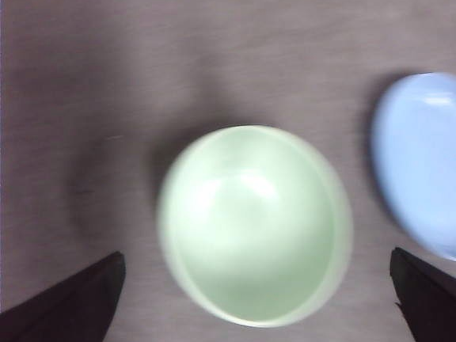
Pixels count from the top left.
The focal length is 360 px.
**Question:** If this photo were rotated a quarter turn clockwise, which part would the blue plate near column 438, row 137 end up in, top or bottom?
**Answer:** Bottom

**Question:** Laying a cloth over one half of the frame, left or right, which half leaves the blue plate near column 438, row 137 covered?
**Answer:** Right

